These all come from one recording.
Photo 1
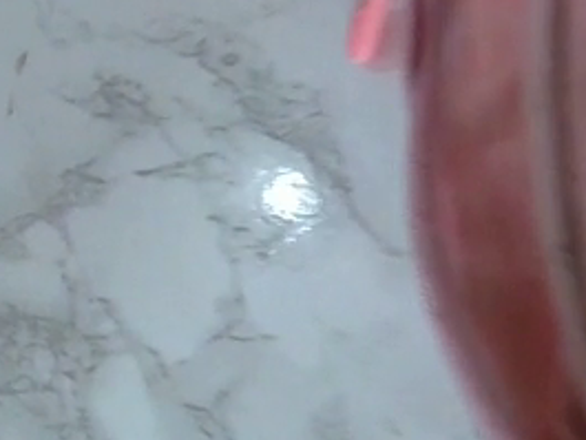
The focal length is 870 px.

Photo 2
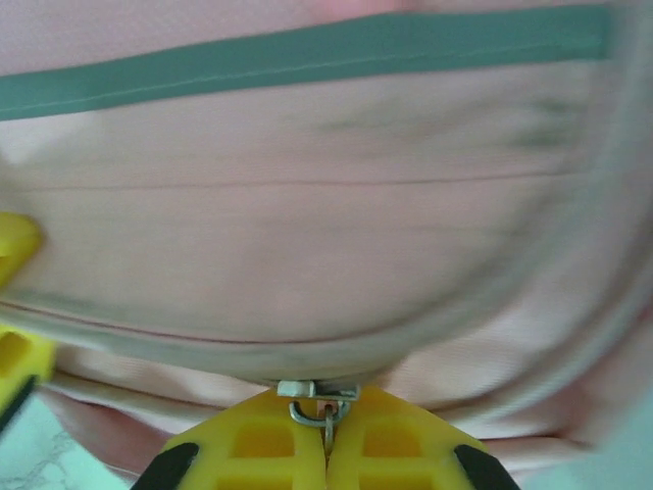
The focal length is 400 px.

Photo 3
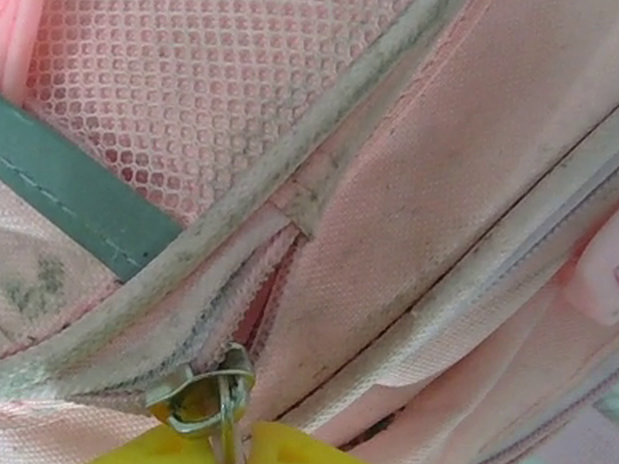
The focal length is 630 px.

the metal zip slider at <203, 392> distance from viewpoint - 81 millimeters.
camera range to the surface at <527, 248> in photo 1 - 158 millimeters.
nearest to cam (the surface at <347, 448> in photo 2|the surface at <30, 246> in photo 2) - The surface at <347, 448> in photo 2.
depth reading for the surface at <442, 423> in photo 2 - 71 millimeters.
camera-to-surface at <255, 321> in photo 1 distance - 220 millimeters.
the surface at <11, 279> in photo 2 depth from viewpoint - 94 millimeters.
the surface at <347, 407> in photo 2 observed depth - 76 millimeters.
